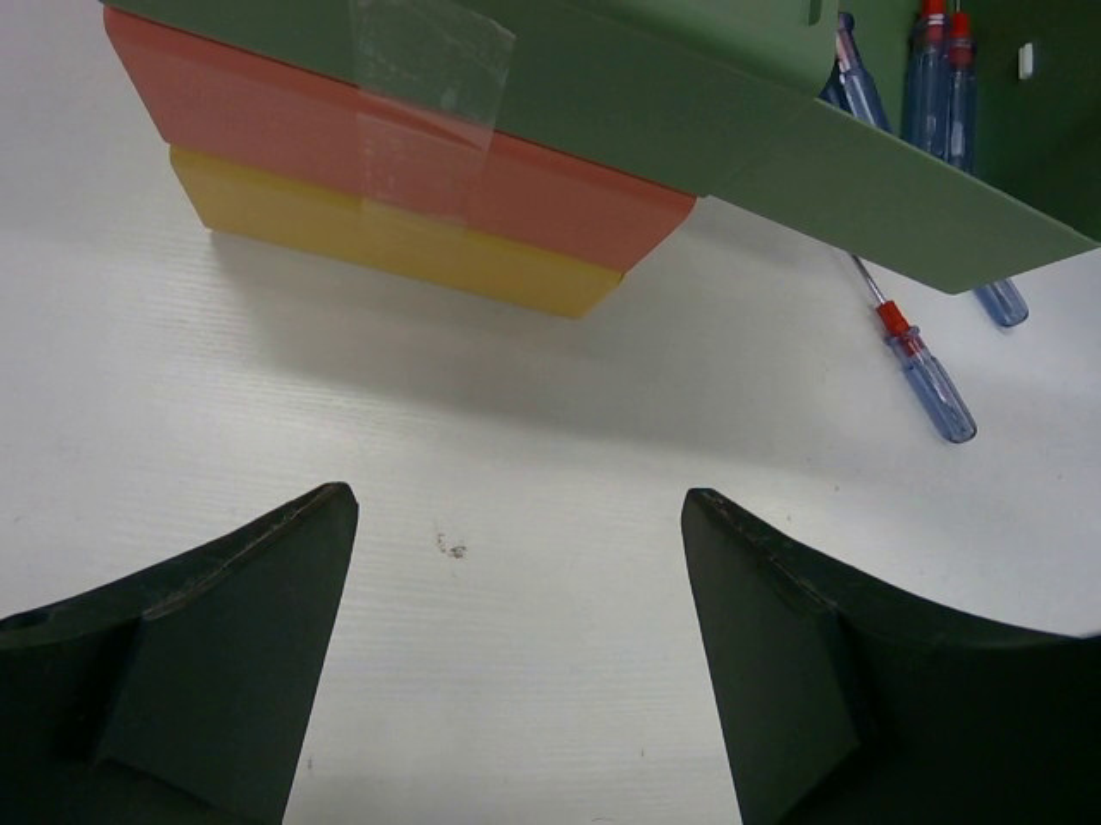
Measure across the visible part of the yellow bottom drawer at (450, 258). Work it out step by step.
True span ≈ 19.1 cm
Endpoints: (183, 185), (600, 300)
Span in the image = √((600 − 183)² + (300 − 185)²) = 433 px
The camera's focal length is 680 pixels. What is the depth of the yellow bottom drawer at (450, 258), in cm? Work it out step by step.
Distance from the camera = focal length × true span ÷ span in the image = 680 × 19.1 ÷ 433 = 30.0 cm
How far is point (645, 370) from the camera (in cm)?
38.1
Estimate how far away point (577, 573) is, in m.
0.350
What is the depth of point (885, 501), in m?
0.410
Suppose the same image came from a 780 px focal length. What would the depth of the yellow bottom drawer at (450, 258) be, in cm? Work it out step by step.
Distance from the camera = focal length × true span ÷ span in the image = 780 × 19.1 ÷ 433 = 34.4 cm
